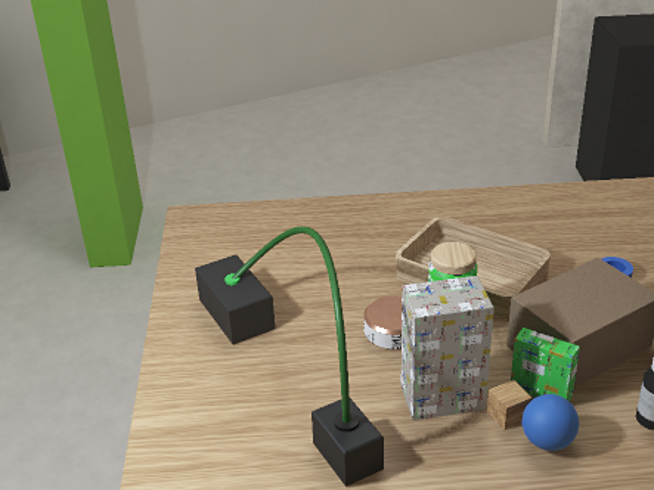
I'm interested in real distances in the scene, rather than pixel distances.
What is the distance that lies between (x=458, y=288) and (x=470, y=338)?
0.202 ft

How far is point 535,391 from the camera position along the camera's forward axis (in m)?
1.18

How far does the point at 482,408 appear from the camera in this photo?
3.820 ft

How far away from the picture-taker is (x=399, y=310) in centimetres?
128.7

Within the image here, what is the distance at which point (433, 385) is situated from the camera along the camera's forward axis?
112.9cm

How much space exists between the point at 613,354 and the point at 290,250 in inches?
21.02

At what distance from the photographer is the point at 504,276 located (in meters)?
1.40

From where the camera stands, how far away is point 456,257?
1223mm

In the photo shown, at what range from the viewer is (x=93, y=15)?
2768 mm

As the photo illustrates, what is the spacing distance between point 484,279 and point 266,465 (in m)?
0.47

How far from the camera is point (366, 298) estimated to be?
137.0 cm

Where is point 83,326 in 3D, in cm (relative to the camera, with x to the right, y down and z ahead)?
(-75.0, 25.2, 285.0)

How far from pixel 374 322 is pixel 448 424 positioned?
7.38 inches

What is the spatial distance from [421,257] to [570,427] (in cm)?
44.6

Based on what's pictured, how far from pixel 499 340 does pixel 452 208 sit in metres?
0.35

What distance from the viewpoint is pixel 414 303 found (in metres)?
1.09

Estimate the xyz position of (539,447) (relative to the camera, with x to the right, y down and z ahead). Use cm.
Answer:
(25.3, 24.1, 109.3)

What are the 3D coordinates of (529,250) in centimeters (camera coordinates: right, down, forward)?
(30.9, 0.8, 140.6)
